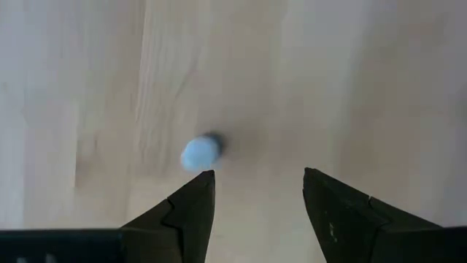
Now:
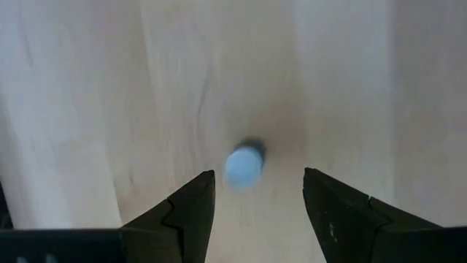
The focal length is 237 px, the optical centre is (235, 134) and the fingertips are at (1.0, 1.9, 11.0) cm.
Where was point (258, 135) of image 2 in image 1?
[221, 129]
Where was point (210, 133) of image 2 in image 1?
[181, 118]
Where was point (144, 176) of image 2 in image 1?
[109, 144]
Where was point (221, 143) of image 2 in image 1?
[188, 129]
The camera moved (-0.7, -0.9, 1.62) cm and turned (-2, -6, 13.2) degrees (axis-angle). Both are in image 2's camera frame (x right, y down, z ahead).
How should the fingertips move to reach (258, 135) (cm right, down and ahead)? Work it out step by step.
In image 1: (221, 129)
Lens distortion: small
Without the rotation = (221, 129) rotated by (2, 6, -13.2) degrees = (244, 121)
Disparity in x = 244 - 258 = -14 px
Pixels from centre = 244 - 235 = 9 px
Depth = (focal length * move right - pixels from centre * move ahead) / disparity = (237 * (-0.7) - 9 * 1.62) / (-14) = (-165.9 - 14.58) / (-14) = -180.48 / (-14) = 12.9 cm
Right of the camera = (x - centre x) * depth / focal length = (258 - 235) * 12.9 / 237 = 1.3 cm
Down from the camera = (y - centre y) * depth / focal length = (135 - 134) * 12.9 / 237 = 0.1 cm
Offset = (right, down, depth) - fingertips = (1.3, 0.1, 12.9) - (1.0, 1.9, 11.0) = (0.3, -1.8, 1.9) cm
Would the fingertips close on that exact spot? no
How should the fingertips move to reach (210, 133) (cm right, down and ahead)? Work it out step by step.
In image 1: (181, 118)
Lens distortion: small
Without the rotation = (181, 118) rotated by (2, 6, -13.2) degrees = (203, 120)
Disparity in y = 120 - 133 = -13 px
Pixels from centre = 120 - 134 = -14 px
Depth = (focal length * move down - pixels from centre * move ahead) / disparity = (237 * (-0.9) - (-14) * 1.62) / (-13) = (-213.3 - (-22.68)) / (-13) = -190.62 / (-13) = 14.7 cm
Right of the camera = (x - centre x) * depth / focal length = (210 - 235) * 14.7 / 237 = -1.6 cm
Down from the camera = (y - centre y) * depth / focal length = (133 - 134) * 14.7 / 237 = -0.1 cm
Offset = (right, down, depth) - fingertips = (-1.6, -0.1, 14.7) - (1.0, 1.9, 11.0) = (-2.6, -2.0, 3.7) cm
Would the fingertips close on that exact spot? no
